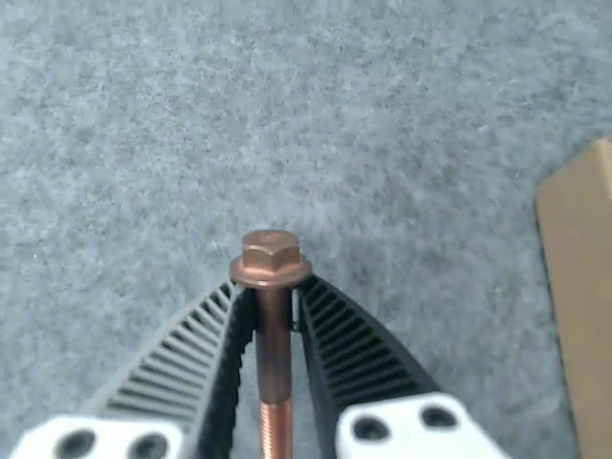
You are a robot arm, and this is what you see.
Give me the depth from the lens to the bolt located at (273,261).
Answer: 11.0 cm.
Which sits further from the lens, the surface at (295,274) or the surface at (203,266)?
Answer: The surface at (203,266).
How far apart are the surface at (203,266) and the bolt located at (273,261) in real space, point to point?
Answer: 6.1 cm.
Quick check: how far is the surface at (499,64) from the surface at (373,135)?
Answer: 6.6 cm.
